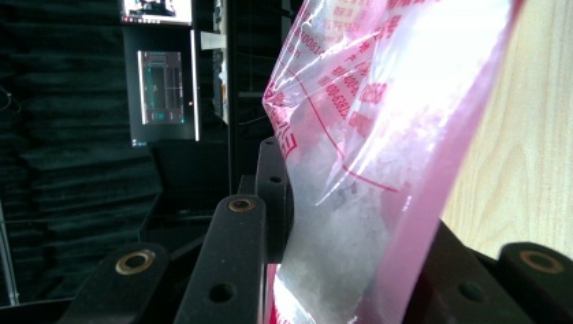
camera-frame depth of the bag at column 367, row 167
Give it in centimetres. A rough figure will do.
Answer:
Roughly 7 centimetres from the viewpoint.
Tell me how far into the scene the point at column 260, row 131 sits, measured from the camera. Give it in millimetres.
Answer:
Approximately 1729 millimetres.
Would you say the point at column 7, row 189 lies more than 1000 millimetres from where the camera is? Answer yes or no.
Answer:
yes
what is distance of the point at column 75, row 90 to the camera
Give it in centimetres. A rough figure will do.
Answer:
It's 211 centimetres away.
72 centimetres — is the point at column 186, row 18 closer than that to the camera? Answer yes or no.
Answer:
no
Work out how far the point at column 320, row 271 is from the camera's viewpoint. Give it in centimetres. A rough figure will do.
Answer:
Maybe 7 centimetres.
